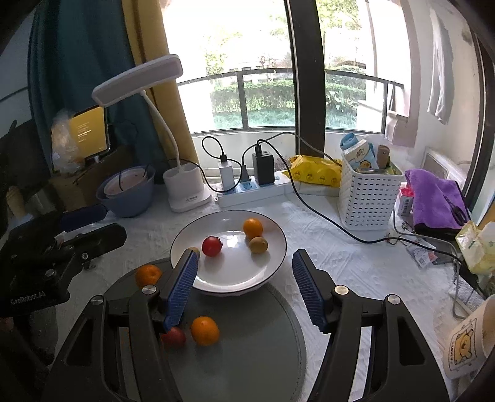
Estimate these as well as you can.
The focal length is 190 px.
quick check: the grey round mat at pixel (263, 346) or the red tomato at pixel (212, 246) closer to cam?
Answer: grey round mat
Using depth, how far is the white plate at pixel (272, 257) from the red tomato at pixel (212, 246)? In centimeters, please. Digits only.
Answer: 9.2
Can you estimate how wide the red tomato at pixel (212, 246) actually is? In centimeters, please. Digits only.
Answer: 3.0
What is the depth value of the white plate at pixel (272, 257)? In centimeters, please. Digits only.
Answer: 27.2
